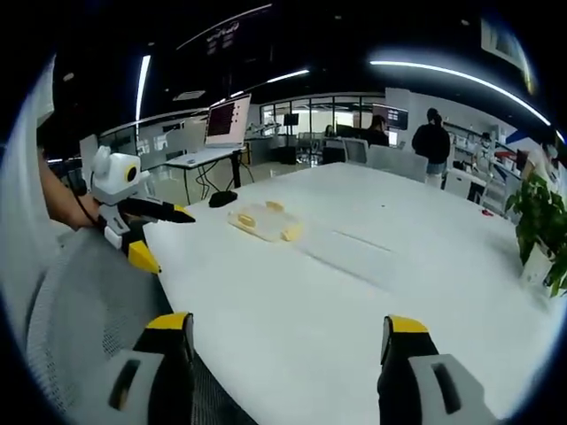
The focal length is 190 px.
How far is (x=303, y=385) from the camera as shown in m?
0.142

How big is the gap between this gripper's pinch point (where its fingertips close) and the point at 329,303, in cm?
13.8

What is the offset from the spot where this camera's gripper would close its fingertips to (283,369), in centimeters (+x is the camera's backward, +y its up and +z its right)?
(-3.3, -10.4, -1.2)

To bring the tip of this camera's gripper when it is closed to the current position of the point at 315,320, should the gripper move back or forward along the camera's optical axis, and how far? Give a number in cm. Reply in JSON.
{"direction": "forward", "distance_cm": 9.2}

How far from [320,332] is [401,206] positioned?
517mm

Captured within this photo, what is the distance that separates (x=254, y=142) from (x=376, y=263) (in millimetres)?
4876

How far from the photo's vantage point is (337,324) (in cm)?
21.2

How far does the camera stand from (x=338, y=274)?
29.3 cm

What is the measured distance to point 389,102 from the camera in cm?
351.2

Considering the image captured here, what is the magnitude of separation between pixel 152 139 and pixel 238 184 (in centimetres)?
509.8

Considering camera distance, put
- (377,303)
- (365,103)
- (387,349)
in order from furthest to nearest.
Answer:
(365,103) → (377,303) → (387,349)

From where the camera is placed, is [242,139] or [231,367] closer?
[231,367]

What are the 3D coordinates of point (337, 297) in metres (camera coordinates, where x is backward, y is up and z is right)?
(-0.251, -0.106, 0.077)

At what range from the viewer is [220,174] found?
395.9 cm

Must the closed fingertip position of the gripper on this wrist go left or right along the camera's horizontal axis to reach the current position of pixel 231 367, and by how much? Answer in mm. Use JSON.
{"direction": "left", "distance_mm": 71}

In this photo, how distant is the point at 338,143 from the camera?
389.0 centimetres

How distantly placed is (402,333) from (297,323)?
0.556ft

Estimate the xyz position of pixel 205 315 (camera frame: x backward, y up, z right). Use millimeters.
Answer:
(-223, -126, -112)

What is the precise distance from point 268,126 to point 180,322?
5612 millimetres

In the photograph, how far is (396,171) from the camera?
104.2 cm

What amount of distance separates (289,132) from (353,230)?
5.132 metres

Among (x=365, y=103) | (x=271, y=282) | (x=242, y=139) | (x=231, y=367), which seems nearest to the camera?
(x=231, y=367)

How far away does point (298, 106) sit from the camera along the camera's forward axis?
498.9 cm

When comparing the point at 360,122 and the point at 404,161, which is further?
the point at 360,122

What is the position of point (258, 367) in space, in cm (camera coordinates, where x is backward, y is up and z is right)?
(-16.3, -15.8, -3.0)

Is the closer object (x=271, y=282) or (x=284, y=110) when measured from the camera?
(x=271, y=282)

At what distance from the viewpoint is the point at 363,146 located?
181.0 centimetres
